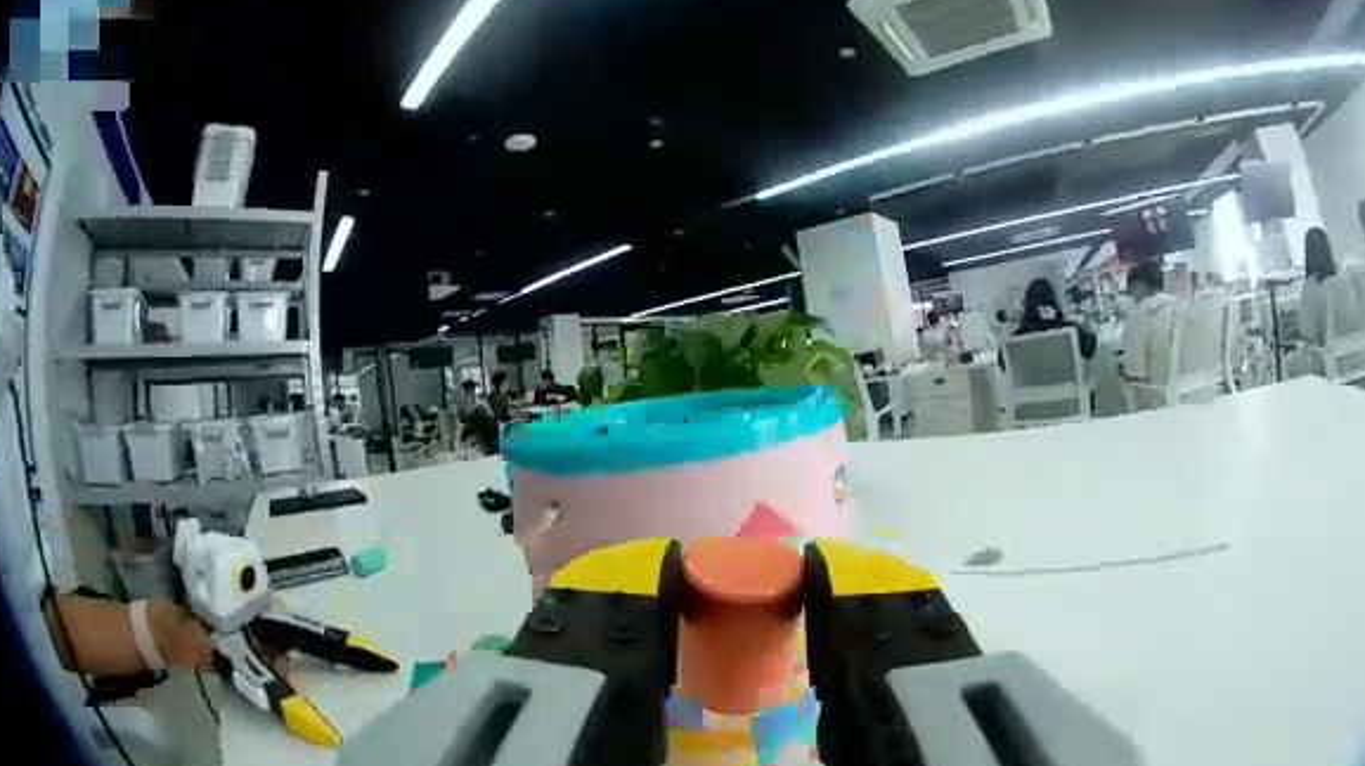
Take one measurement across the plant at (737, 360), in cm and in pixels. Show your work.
Real size ≈ 26.5 cm
Edge pixels: (647, 347), (855, 379)
Apparent size = √((855 - 647)² + (379 - 347)²) = 210 px
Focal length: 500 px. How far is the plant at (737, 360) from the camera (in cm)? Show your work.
Depth = focal length · real size / apparent size = 500 · 26.5 / 210 = 63.1 cm
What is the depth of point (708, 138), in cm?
353.0
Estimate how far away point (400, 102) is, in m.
2.186
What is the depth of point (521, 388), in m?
5.601
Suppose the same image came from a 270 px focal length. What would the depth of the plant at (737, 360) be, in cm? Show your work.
Depth = focal length · real size / apparent size = 270 · 26.5 / 210 = 34.1 cm
